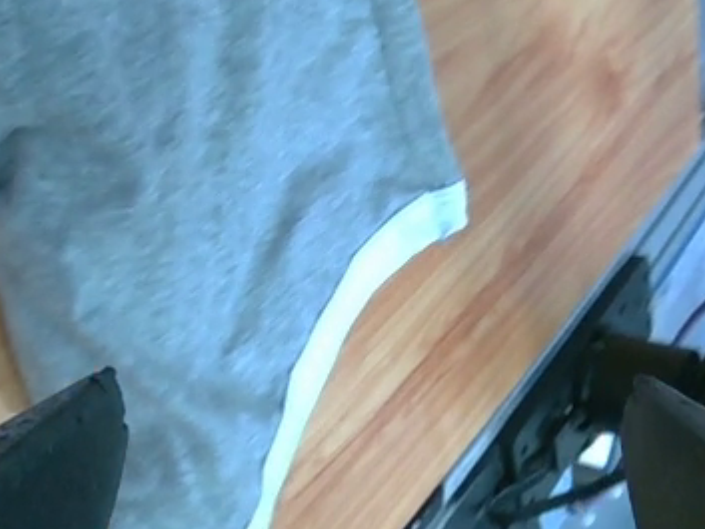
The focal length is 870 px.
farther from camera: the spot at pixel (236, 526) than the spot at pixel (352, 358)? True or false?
False
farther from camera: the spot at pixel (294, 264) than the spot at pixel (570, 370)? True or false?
False
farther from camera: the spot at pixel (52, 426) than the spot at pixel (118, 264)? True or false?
False
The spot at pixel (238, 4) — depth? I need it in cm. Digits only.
26.1
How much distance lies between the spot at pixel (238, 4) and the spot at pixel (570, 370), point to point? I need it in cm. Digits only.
32.2
